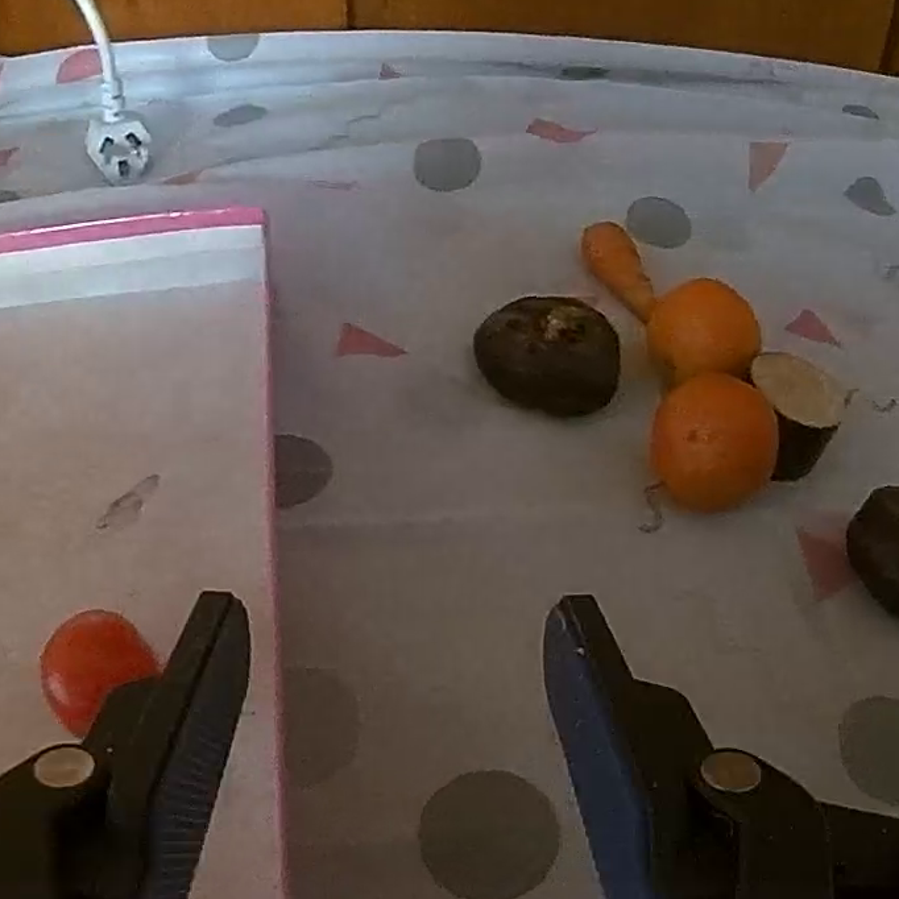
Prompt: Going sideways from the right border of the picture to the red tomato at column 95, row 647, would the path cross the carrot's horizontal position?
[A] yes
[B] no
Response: A

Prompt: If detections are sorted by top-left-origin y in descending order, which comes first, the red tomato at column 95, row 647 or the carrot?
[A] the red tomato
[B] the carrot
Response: A

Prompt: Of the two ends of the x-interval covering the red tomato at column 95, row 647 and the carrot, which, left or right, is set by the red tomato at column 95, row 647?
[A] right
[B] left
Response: B

